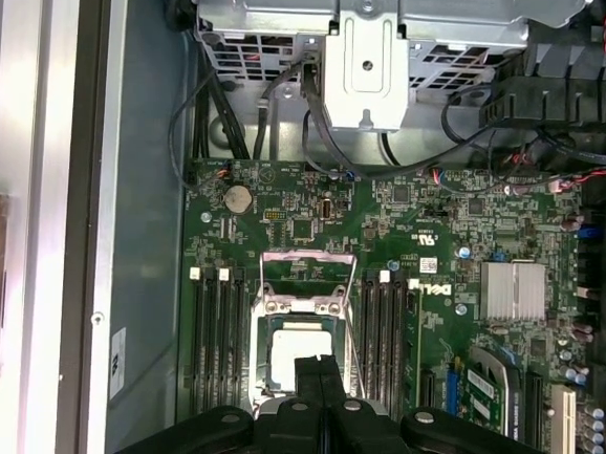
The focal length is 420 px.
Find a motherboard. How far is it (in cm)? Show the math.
Position in the image: (436, 290)
Edges: (182, 296), (577, 314)
Apparent size = √((577 - 182)² + (314 - 296)²) = 395 px
True size ≈ 30.0 cm
Distance from the camera = focal length × true size / apparent size = 420 × 30.0 / 395 = 31.9 cm
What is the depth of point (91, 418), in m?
0.159
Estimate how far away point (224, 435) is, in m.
0.093
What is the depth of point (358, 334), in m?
0.310
